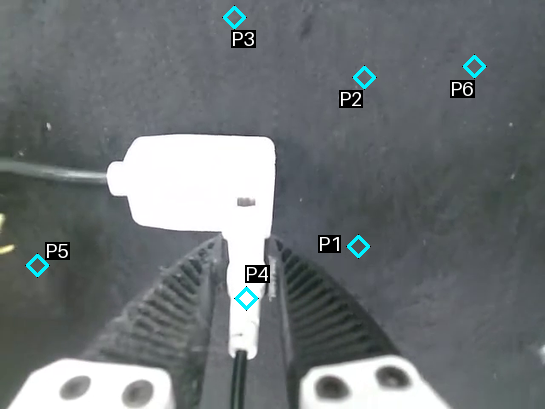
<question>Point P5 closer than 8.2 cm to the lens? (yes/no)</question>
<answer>no</answer>
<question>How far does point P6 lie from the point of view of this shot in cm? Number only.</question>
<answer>12.2</answer>
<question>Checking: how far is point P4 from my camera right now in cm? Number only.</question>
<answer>12.0</answer>
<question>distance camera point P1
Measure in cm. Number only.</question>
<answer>15.3</answer>
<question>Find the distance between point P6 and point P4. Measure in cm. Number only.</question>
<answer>10.2</answer>
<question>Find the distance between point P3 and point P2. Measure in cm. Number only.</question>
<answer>4.5</answer>
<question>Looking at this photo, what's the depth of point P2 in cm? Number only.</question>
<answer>12.5</answer>
